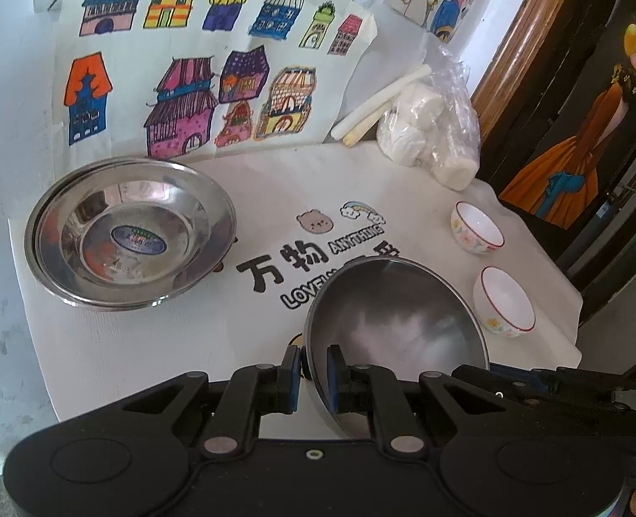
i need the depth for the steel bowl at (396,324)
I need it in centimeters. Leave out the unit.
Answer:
20.7
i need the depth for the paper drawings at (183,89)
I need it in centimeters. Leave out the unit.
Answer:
25.5
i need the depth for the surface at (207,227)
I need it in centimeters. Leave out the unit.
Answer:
23.8
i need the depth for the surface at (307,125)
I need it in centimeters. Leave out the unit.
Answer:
41.8
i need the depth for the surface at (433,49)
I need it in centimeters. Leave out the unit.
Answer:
45.1
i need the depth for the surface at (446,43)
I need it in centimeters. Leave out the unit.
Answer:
48.7
